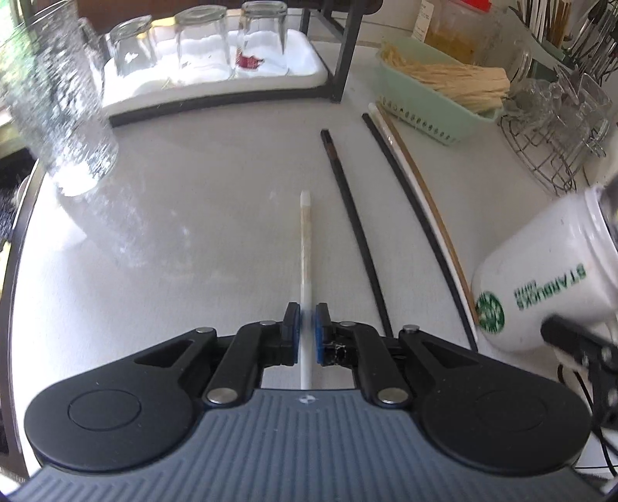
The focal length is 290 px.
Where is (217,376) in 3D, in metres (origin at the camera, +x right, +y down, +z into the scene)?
(-0.024, 0.035, 0.068)

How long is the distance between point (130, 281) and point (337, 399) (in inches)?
6.51

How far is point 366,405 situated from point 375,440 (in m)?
0.012

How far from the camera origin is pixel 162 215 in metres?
0.195

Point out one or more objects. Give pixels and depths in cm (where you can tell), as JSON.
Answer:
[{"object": "brown chopstick", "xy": [435, 211], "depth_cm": 23.2}, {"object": "textured glass pitcher", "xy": [54, 104]}, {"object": "white chopstick", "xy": [306, 247], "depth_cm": 19.7}, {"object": "rack tray", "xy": [216, 89], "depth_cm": 24.6}]

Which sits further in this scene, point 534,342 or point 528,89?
point 528,89

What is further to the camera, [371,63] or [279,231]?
[371,63]

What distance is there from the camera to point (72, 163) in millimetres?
171

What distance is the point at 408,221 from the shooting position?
22.5 centimetres

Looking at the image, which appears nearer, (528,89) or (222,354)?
(222,354)

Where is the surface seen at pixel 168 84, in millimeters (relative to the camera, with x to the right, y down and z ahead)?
(-156, -180, 264)

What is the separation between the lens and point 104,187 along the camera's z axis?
0.199 meters

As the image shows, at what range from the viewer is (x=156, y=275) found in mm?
174

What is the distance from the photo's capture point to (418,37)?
315mm

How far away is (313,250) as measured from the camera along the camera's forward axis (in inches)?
7.84

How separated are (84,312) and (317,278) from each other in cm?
16.6

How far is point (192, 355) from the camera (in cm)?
7.6

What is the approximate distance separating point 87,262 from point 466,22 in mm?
495
